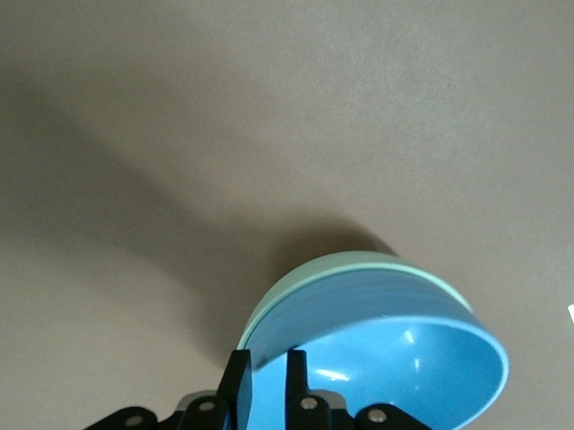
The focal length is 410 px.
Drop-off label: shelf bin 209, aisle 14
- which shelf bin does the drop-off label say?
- The label says shelf bin 209.
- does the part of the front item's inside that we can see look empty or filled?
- The visible part of the inside looks empty.
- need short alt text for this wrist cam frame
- Gripper at a blue bowl and a pale green bowl
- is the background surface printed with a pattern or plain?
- It's plain greyish beige with no printed pattern, just shadows across it.
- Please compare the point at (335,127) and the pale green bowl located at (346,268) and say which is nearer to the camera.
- The pale green bowl located at (346,268).
